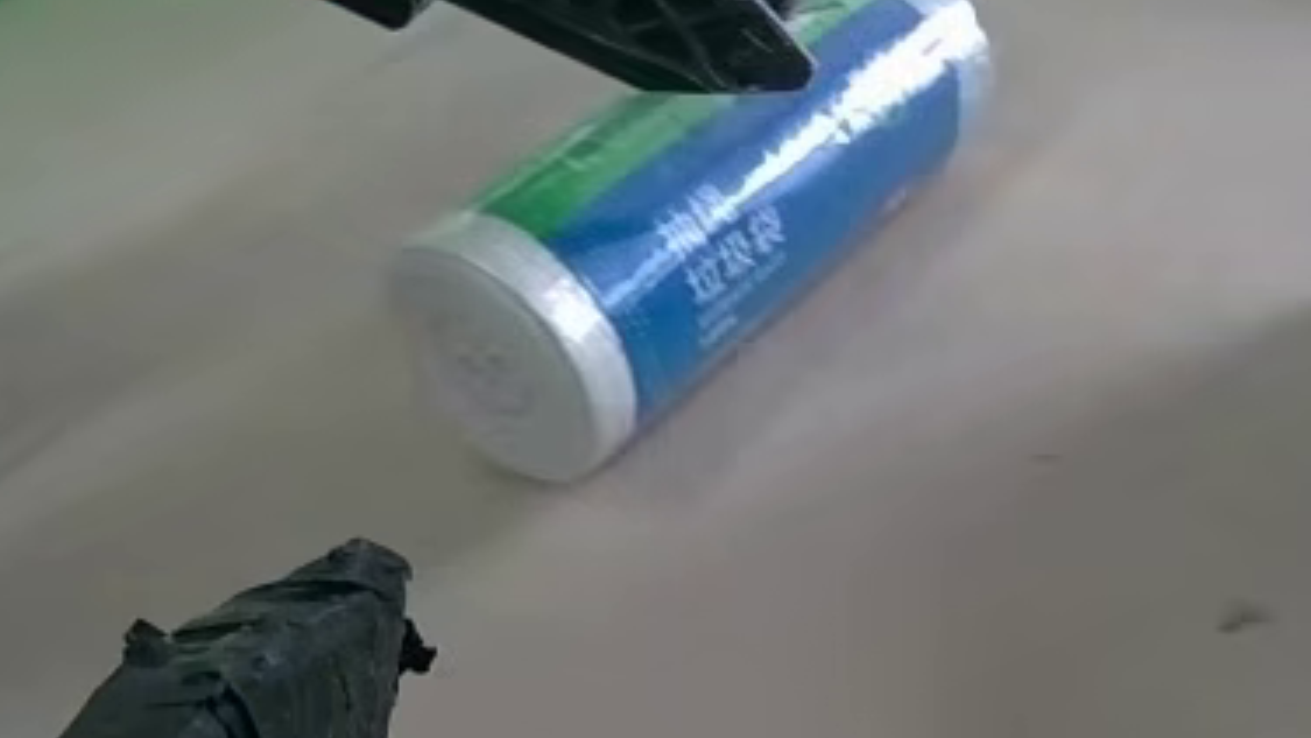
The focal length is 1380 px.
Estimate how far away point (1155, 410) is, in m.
0.27
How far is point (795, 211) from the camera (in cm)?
28.8
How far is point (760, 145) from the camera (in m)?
0.28
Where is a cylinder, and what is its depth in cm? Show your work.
Location: (669, 229)
Edges: (621, 107), (788, 305)
Apparent size = sqrt((788 - 621)^2 + (305 - 107)^2) = 259 px
Real size ≈ 5.3 cm
Depth = focal length * real size / apparent size = 1380 * 5.3 / 259 = 28.2 cm
